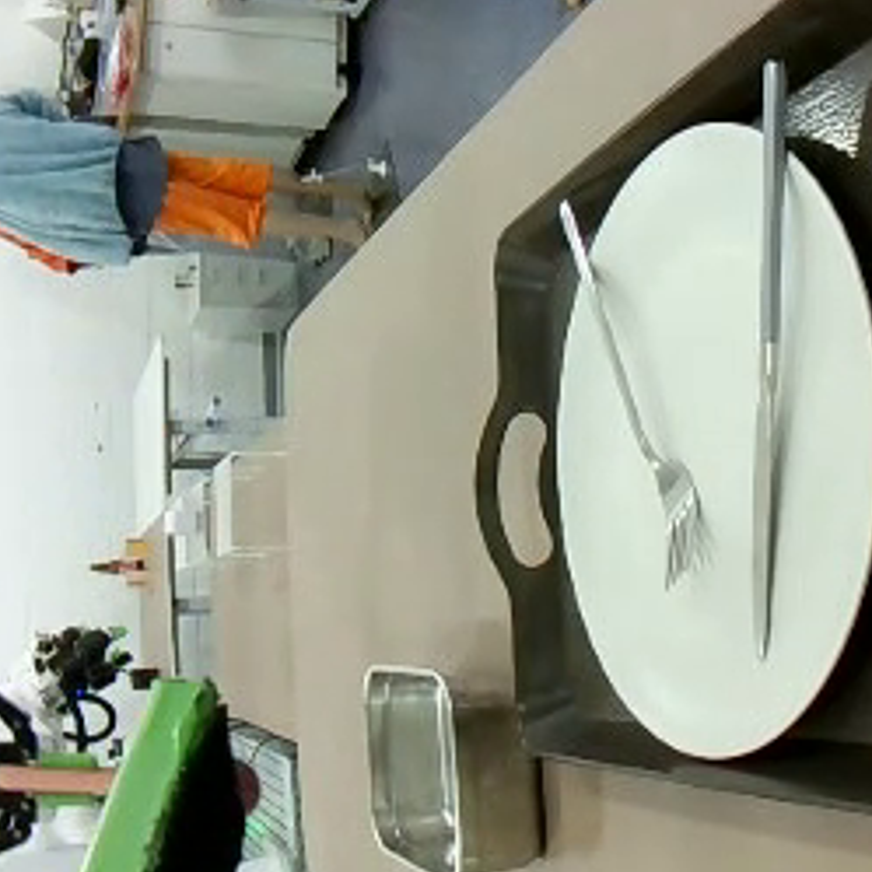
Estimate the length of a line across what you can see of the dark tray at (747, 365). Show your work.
True size: about 29.0 cm
Edges: (721, 54), (784, 798)
Apparent size = sqrt((784 - 721)^2 + (798 - 54)^2) = 747 px
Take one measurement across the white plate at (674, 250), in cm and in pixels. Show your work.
True size: about 25.4 cm
Edges: (719, 127), (719, 758)
Apparent size = 758 - 127 = 631 px
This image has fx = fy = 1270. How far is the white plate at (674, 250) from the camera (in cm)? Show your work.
Depth = focal length * true size / apparent size = 1270 * 25.4 / 631 = 51.1 cm
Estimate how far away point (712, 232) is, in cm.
52.5
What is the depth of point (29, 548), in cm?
453.5
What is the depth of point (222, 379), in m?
4.12
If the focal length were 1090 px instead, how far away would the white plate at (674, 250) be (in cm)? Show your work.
Depth = focal length * true size / apparent size = 1090 * 25.4 / 631 = 43.9 cm
